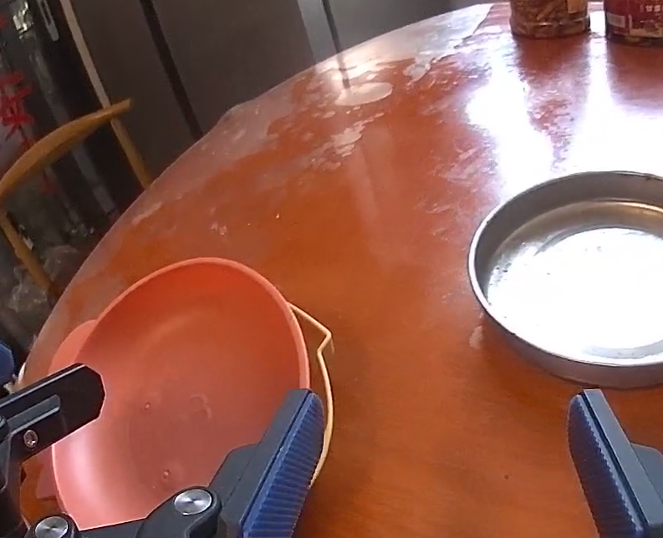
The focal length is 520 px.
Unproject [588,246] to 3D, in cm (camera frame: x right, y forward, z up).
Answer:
(13.0, 23.9, 1.1)

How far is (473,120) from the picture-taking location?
15.22 inches

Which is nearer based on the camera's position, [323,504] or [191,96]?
[323,504]

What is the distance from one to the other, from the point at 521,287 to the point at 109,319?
0.21 m

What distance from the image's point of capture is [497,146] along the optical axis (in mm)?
346

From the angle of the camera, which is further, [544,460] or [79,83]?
[79,83]

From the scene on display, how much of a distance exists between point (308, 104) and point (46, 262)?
121.5cm

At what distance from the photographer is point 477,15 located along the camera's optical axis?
0.66 m

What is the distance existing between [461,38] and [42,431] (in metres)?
0.61

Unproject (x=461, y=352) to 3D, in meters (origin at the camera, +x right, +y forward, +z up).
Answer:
(0.056, 0.220, -0.037)

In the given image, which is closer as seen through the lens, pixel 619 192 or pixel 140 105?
pixel 619 192

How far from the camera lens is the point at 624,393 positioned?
17.4 centimetres

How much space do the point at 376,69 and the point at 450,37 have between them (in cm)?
12.1

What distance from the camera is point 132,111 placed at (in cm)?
145.1

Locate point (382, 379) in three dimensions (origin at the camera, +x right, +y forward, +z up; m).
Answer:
(0.022, 0.223, -0.049)

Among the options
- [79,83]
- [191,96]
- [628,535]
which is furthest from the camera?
[79,83]

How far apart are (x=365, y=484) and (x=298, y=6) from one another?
0.91 m

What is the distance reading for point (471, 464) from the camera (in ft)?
0.58

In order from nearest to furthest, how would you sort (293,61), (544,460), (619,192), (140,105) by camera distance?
(544,460) < (619,192) < (293,61) < (140,105)

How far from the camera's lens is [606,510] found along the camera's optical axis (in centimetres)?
7.6

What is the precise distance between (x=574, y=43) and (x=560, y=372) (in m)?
0.45

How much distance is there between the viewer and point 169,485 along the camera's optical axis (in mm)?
199

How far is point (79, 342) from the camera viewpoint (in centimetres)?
25.2
